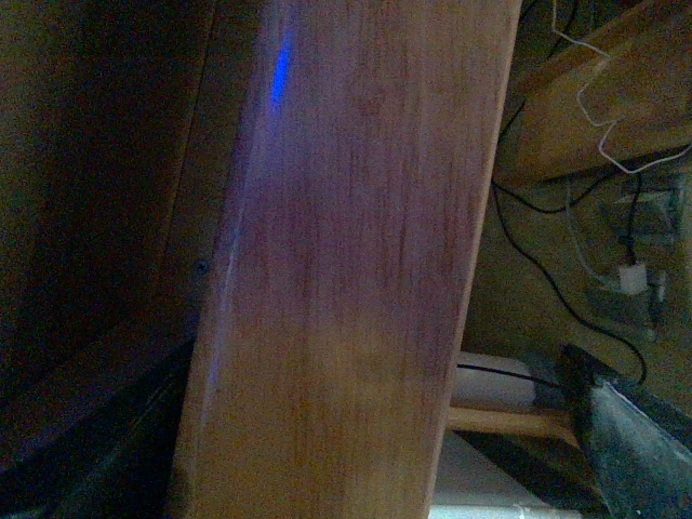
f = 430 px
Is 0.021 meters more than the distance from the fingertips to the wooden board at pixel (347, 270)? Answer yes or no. no
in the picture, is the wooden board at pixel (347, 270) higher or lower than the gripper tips higher
